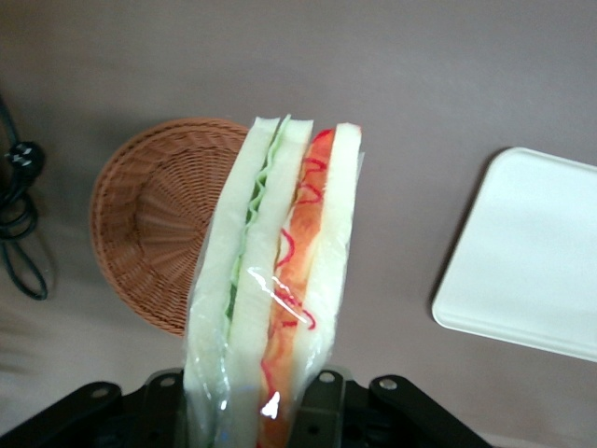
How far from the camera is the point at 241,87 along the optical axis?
0.436 metres

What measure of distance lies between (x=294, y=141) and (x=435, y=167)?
1.143 feet

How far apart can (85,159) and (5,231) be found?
0.152 m

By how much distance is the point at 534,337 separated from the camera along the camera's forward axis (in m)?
0.535

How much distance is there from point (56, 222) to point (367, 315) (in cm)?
45.8

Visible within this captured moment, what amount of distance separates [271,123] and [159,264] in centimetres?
39.1

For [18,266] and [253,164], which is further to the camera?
[18,266]

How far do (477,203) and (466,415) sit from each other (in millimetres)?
362

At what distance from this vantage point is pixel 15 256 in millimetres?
512

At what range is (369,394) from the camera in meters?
0.110

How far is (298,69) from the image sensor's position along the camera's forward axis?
428 millimetres

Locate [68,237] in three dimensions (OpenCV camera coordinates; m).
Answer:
(-0.326, 0.012, 0.504)

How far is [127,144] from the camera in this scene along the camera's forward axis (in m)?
0.404

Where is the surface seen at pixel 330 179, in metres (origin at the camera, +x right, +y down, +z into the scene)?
(0.012, -0.020, 0.149)

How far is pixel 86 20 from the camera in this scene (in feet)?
1.367

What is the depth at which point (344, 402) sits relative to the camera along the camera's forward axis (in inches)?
4.25

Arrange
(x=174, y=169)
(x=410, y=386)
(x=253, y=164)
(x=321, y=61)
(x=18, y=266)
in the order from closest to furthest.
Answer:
(x=410, y=386)
(x=253, y=164)
(x=321, y=61)
(x=174, y=169)
(x=18, y=266)

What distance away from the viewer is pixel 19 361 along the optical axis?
0.575 m

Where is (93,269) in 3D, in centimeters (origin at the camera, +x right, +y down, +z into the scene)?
(-30.0, 5.8, 52.0)

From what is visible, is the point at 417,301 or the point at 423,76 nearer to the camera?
the point at 423,76

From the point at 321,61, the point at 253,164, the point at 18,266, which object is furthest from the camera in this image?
the point at 18,266

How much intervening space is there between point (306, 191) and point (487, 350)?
530 mm
